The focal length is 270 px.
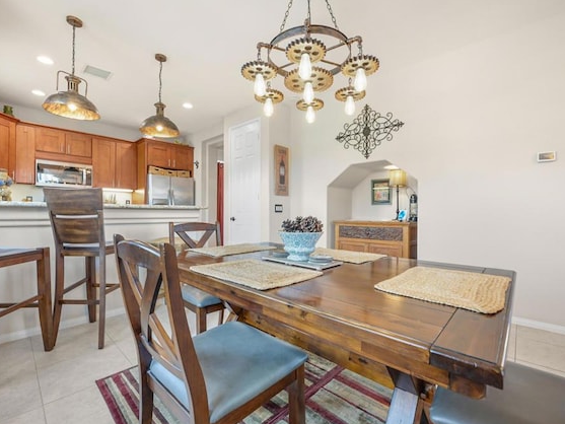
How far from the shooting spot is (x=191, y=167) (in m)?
5.64

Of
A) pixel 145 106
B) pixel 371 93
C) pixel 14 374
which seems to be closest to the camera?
pixel 14 374

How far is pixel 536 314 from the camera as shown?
229 centimetres

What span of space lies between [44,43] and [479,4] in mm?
3840

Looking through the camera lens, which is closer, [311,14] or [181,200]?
[311,14]

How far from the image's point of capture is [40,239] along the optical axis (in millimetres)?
2087

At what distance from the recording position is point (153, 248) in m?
0.71

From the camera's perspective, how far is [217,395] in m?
0.77

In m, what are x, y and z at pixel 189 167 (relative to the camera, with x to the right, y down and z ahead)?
(-1.90, -0.90, 5.60)

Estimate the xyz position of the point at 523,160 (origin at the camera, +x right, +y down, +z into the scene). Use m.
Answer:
(2.07, -0.44, 2.33)

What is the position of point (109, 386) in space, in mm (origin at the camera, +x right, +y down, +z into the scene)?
(-927, 937, 1467)

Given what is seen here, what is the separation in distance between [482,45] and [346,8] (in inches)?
55.1

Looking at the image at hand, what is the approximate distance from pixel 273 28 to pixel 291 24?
183 millimetres

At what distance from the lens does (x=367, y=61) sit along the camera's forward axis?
59.7 inches

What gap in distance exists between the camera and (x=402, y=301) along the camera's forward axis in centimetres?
79

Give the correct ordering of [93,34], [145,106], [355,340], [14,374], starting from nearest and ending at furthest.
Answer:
[355,340] → [14,374] → [93,34] → [145,106]

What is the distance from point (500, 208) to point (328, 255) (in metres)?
1.93

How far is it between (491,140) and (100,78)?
431 centimetres

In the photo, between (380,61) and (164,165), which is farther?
(164,165)

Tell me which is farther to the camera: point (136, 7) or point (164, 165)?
point (164, 165)

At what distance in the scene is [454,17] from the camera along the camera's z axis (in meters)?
2.23

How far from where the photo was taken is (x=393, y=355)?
23.6 inches

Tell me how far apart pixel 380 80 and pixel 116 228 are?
3214 millimetres
